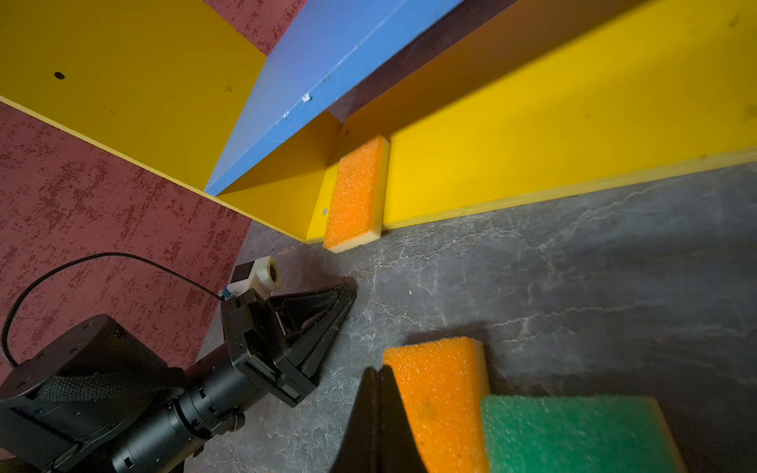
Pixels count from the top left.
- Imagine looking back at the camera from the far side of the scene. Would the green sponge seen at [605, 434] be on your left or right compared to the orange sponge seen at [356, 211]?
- Left.
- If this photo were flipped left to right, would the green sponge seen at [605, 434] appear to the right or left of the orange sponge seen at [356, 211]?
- Left.
